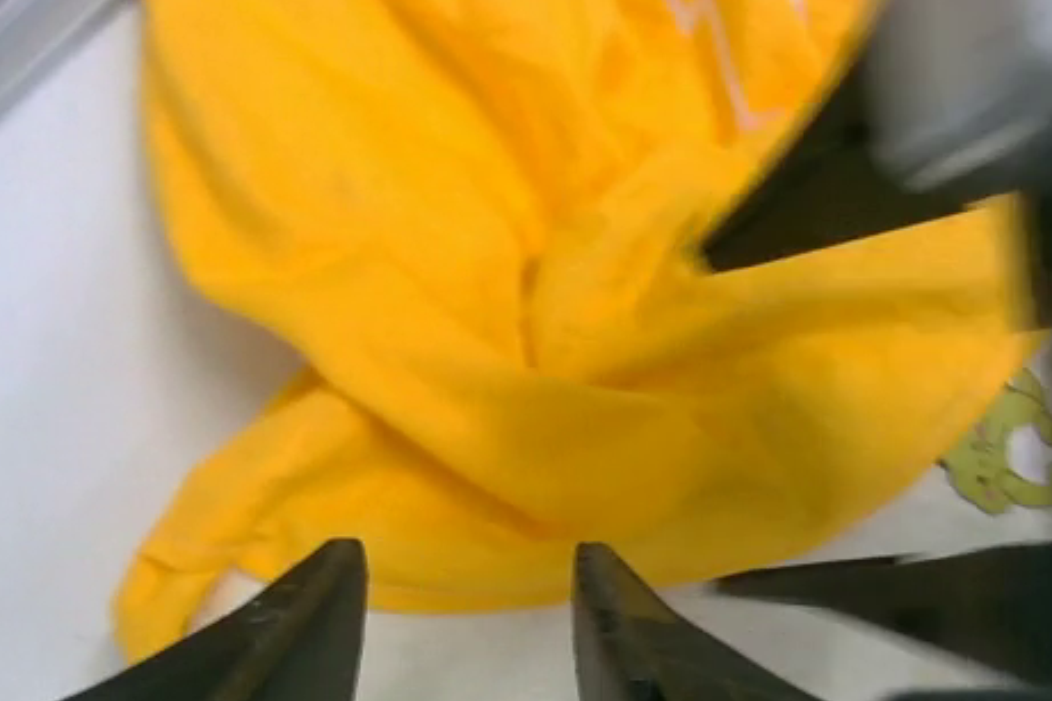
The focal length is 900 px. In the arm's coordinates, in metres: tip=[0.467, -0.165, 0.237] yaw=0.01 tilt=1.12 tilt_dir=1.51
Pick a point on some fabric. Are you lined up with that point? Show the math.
Fabric: at (455, 131)
Going straight down, the gripper lands at: (425, 614)
Gap right in the picture ≈ 0.012 m
Gap up in the picture ≈ 0.209 m
Picture right, in the arm's axes = (cos(yaw), sin(yaw)) = (cos(0.01), sin(0.01)) = (1.000, 0.010)
Picture up, in the arm's axes = (-sin(yaw), cos(yaw)) = (-0.010, 1.000)
Move = gap right × picture right + gap up × picture up = 0.012 × (1.000, 0.010) + 0.209 × (-0.010, 1.000) = (0.010, 0.209) m
Target = tip + move = (0.467, -0.165) + (0.010, 0.209) = (0.477, 0.044) m
Length of the move = √(0.010² + 0.209²) = 0.209 m
Lined up (within 0.02 m)? 0.209 ≥ 0.02, so no
